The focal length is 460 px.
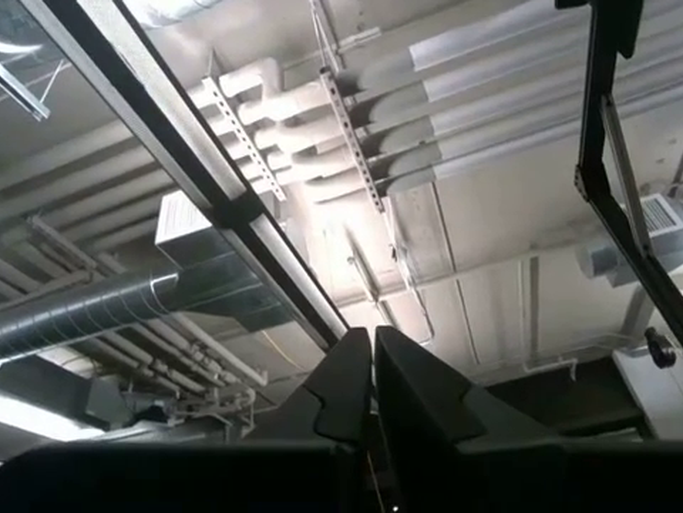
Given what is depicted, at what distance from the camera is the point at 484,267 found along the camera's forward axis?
311.2cm

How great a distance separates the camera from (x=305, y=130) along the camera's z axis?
6.310 feet

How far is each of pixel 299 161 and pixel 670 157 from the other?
2.081 m

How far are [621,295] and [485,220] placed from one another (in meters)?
1.478

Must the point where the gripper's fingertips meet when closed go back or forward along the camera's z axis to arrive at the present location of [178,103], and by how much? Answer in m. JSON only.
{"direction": "forward", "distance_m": 1.274}

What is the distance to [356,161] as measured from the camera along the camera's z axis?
191.5 cm

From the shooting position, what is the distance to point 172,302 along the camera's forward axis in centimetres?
247.0

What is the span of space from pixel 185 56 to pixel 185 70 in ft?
0.211

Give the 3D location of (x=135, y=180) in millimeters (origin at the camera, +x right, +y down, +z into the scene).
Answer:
(-1058, -391, 2348)

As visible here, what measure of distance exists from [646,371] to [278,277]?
139.07 inches

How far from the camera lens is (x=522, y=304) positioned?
11.425ft

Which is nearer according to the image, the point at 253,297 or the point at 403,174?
the point at 403,174

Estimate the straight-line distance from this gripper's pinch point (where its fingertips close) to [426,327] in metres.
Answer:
3.597

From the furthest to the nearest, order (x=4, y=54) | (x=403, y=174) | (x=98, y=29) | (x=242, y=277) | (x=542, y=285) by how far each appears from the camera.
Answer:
1. (x=542, y=285)
2. (x=242, y=277)
3. (x=403, y=174)
4. (x=4, y=54)
5. (x=98, y=29)

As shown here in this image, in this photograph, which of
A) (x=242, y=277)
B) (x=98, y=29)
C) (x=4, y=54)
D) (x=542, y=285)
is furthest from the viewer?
(x=542, y=285)

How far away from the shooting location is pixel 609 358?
4151mm

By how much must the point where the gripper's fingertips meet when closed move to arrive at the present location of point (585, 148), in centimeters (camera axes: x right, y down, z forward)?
(46.2, -22.7, 78.4)

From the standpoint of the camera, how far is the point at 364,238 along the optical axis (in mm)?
2786

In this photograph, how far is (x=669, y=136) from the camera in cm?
245.1

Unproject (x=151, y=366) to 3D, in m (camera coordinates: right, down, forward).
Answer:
(-1.520, 0.884, 3.640)

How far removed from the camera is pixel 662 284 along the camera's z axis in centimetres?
80.1

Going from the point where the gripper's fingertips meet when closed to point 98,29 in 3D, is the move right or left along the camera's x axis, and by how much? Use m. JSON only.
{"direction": "left", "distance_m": 0.614}

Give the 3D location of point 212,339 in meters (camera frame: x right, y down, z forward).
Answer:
(-0.980, 0.634, 3.482)

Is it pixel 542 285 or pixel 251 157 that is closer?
pixel 251 157

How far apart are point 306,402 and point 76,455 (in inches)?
1.52

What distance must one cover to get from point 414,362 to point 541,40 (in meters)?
1.834

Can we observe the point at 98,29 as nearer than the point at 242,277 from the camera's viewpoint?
Yes
